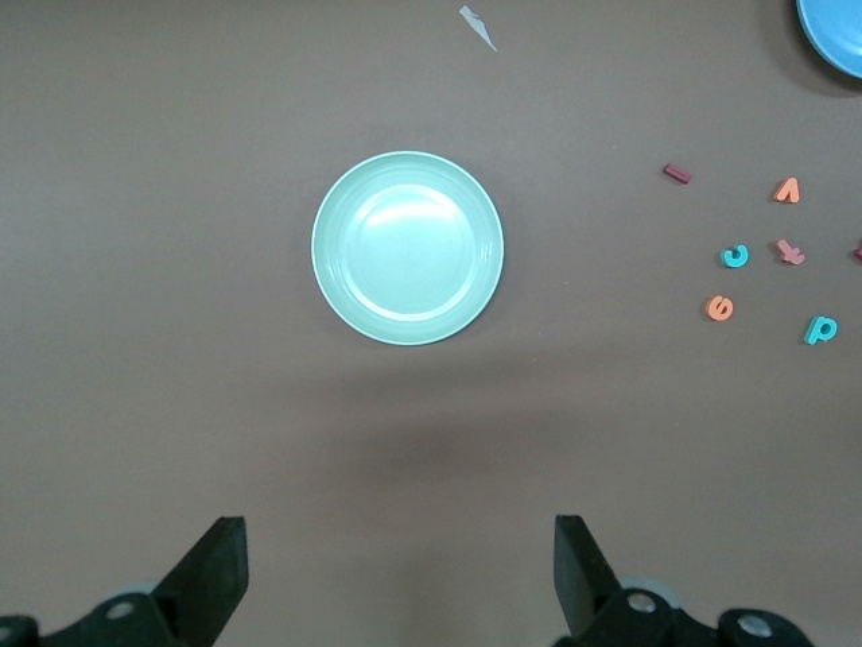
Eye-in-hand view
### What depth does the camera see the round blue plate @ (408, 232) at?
55.1 centimeters

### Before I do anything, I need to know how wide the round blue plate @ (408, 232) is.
19.8 centimeters

